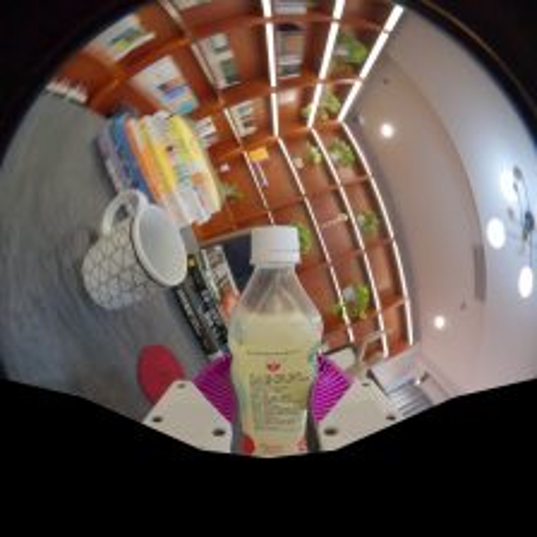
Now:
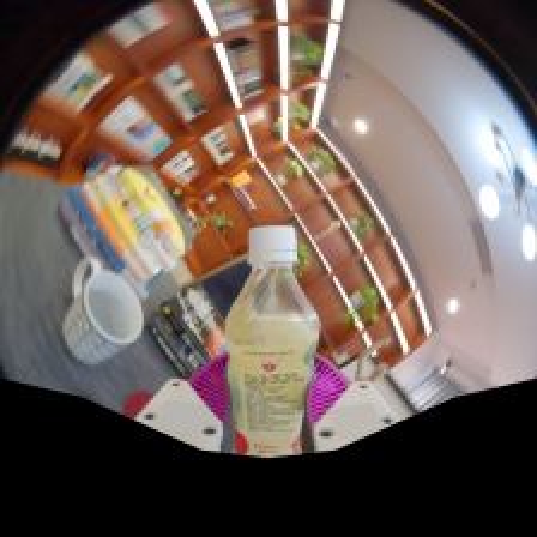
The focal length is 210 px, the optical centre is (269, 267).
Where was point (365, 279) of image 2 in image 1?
[360, 276]
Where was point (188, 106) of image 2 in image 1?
[223, 75]
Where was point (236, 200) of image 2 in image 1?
[249, 173]
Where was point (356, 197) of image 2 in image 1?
[367, 196]
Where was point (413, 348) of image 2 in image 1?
[393, 354]
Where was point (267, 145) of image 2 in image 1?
[291, 127]
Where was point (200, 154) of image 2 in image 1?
[223, 123]
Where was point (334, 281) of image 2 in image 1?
[330, 271]
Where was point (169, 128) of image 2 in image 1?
[199, 92]
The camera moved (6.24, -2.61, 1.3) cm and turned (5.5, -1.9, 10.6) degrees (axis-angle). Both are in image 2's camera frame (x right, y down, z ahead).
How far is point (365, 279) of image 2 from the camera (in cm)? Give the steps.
Match in image 1: (360, 276)
Lens distortion: too large to triangulate
Estimated depth ≈ 244.3 cm
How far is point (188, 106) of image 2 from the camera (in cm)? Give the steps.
Match in image 1: (223, 75)
Lens distortion: too large to triangulate
Estimated depth ≈ 116.1 cm
